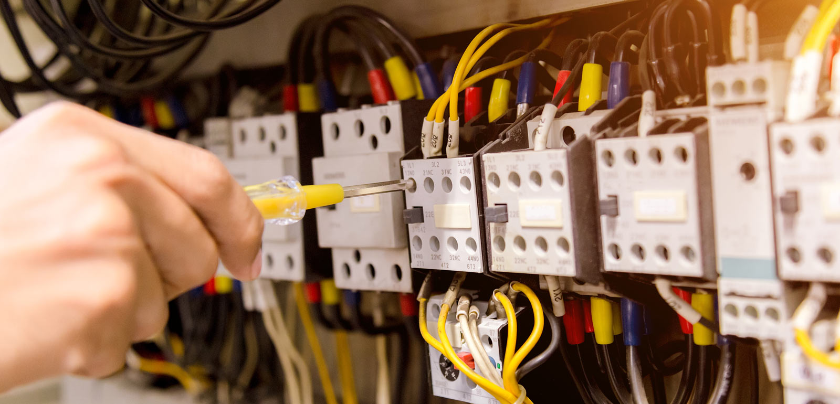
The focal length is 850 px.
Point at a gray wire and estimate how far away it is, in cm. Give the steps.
Position in the image: (548, 349)
Opposite edges: (519, 379), (558, 317)
Apparent size = sqrt((558 - 519)^2 + (379 - 317)^2) = 73 px
True size ≈ 3.0 cm
Depth = focal length * true size / apparent size = 850 * 3.0 / 73 = 34.9 cm
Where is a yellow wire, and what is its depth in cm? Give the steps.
Position in the image: (476, 78)
Opposite edges: (426, 117), (564, 21)
Apparent size = sqrt((564 - 426)^2 + (117 - 21)^2) = 168 px
True size ≈ 7.2 cm
Depth = focal length * true size / apparent size = 850 * 7.2 / 168 = 36.4 cm
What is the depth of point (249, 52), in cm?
52.2
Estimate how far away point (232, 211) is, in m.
0.271
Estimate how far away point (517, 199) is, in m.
0.331
